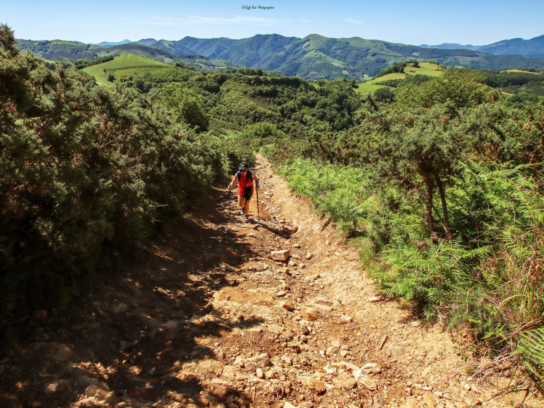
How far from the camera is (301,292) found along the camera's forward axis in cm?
620

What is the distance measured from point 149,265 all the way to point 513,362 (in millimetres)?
5583

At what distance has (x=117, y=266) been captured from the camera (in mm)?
5126

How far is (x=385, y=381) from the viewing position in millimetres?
3754

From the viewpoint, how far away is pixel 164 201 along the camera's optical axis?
732 cm

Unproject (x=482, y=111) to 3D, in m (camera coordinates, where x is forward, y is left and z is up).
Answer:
(8.27, -5.64, 2.49)

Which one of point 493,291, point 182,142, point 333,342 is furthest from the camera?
point 182,142

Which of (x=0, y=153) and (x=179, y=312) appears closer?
(x=0, y=153)

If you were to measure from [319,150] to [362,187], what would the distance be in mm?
12345

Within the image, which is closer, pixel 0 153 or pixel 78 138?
pixel 0 153

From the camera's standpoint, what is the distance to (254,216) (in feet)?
34.6

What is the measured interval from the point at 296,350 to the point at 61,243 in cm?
342

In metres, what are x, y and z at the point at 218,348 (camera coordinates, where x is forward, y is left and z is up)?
(3.95, 0.72, -1.92)

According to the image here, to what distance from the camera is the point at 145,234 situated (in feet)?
20.0

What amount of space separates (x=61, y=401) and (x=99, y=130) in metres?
5.18

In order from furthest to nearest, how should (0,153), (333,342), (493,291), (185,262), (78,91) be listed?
1. (185,262)
2. (78,91)
3. (333,342)
4. (493,291)
5. (0,153)

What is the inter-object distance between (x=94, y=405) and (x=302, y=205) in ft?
29.0

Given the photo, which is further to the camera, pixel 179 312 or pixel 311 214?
pixel 311 214

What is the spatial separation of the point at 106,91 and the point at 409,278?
6.73m

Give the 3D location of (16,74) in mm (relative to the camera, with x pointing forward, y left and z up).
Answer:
(3569, 3180, 1612)

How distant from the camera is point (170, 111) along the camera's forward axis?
39.8ft

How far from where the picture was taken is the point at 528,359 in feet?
10.4

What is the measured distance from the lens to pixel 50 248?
3.68 metres
